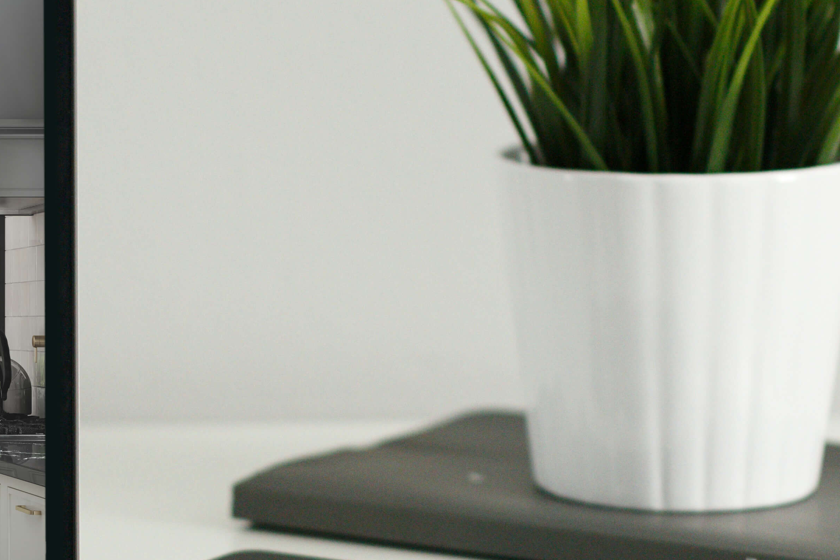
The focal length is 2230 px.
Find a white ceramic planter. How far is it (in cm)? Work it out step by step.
Position in the image: (681, 328)
Edge pixels: (616, 504), (734, 175)
Size in the image = √((734 − 616)² + (504 − 175)²) = 350 px
True size ≈ 10.5 cm
Depth = focal length × true size ÷ size in the image = 2230 × 10.5 ÷ 350 = 66.9 cm
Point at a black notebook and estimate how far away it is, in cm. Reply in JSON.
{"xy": [738, 550], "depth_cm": 63.7}
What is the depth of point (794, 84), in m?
0.667
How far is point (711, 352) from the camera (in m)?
0.662
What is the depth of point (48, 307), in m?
0.574
